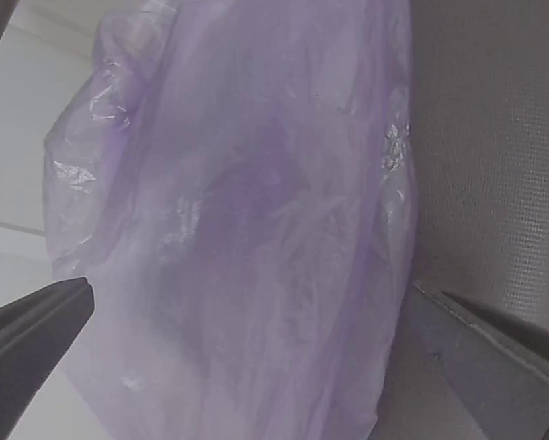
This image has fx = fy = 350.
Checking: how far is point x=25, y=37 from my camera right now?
about 454 mm
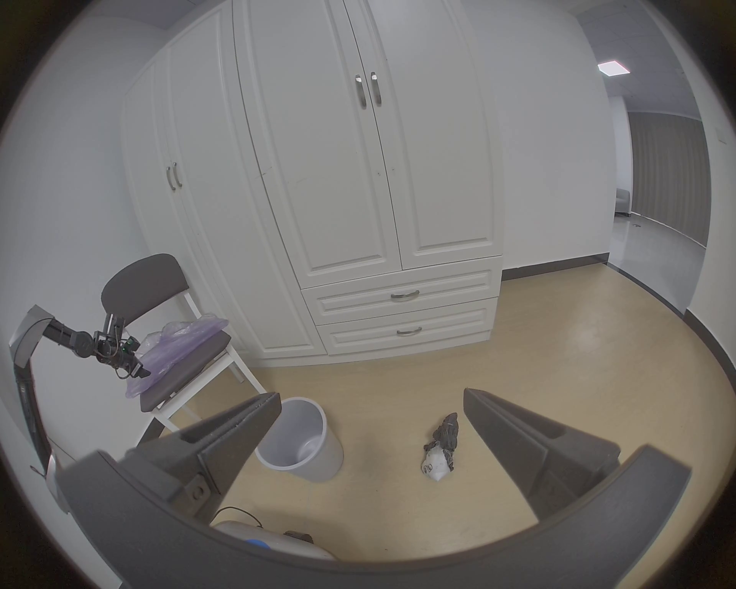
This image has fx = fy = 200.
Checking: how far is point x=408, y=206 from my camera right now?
about 599 mm
